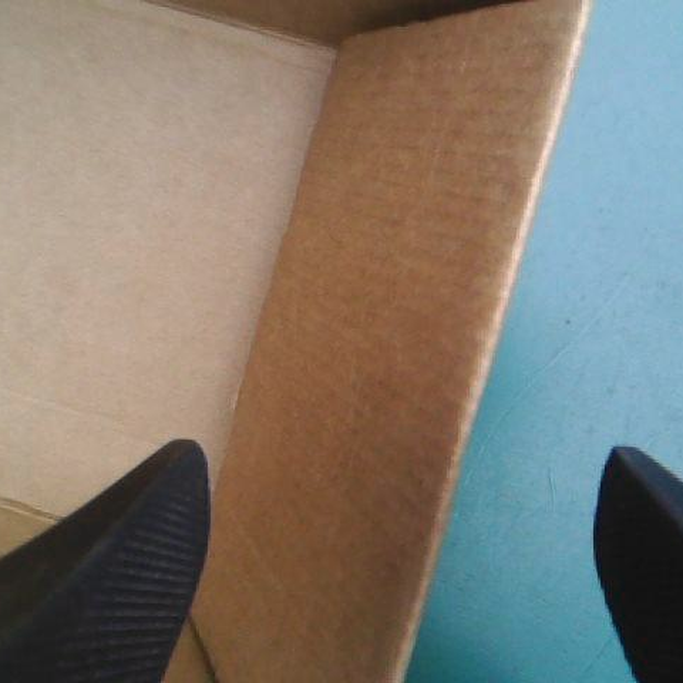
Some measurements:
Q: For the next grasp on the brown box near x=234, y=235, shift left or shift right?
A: left
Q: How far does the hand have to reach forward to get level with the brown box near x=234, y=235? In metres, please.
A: around 0.133 m
